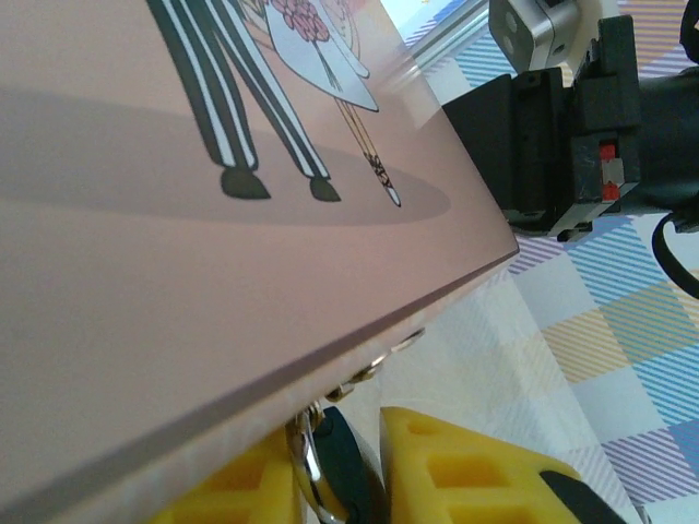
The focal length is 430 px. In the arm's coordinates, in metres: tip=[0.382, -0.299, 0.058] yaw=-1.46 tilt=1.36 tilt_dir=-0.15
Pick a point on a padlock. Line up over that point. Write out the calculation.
Padlock: at (347, 471)
Where the gripper would land: (206, 475)
Gap right in the picture ~ -0.012 m (as if seen from straight overhead; perspective puts the point's pixel right of the landing spot)
Gap up in the picture ~ -0.015 m
Picture right, in the arm's axes = (cos(yaw), sin(yaw)) = (cos(-1.46), sin(-1.46)) = (0.111, -0.994)
Picture up, in the arm's axes = (-sin(yaw), cos(yaw)) = (0.994, 0.111)
Move = gap right * picture right + gap up * picture up = -0.012 * (0.111, -0.994) + (-0.015) * (0.994, 0.111) = (-0.016, 0.010) m
Goal = tip + move = (0.382, -0.299) + (-0.016, 0.010) = (0.366, -0.289) m
Length of the move = sqrt((-0.016)**2 + 0.010**2) = 0.019 m
Lined up before moving (within 0.02 m)? 0.019 < 0.02, so yes
